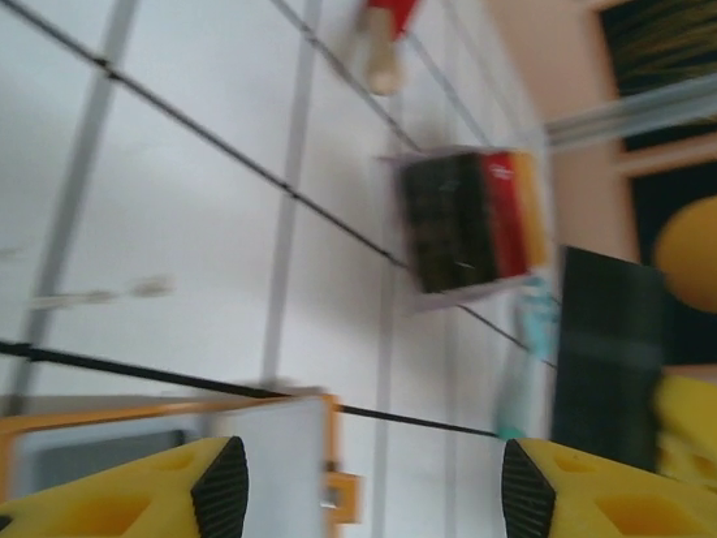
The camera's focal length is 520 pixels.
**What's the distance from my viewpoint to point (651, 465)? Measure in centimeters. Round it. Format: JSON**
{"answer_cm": 19}

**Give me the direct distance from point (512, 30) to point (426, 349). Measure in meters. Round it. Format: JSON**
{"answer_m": 0.54}

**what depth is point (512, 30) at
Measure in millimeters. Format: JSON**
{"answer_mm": 700}

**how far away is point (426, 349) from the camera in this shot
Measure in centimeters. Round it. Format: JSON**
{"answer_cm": 36}

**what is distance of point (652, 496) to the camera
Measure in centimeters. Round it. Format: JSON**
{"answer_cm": 7}

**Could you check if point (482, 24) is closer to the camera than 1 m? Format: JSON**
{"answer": true}

